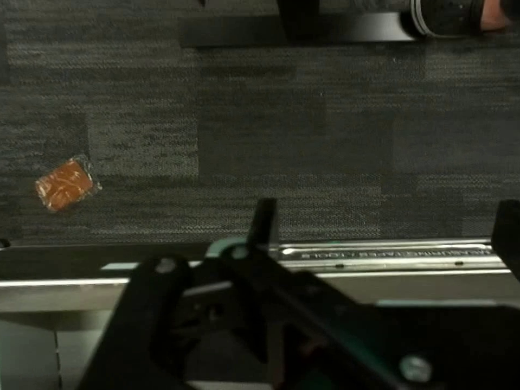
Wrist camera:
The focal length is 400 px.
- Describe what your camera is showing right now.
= Looking down past dark gripper parts, there is a metal-edged drawer or shelf, a dark grey carpet with an orange item in clear wrapping on it, and part of a shoe at the top right.
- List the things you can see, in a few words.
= Orange wrapped packet, grey carpet, shoe, metal edge, black gripper
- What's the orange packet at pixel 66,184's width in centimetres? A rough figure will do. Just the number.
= 12
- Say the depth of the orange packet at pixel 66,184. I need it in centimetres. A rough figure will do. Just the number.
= 120
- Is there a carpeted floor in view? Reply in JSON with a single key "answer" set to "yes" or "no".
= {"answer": "yes"}
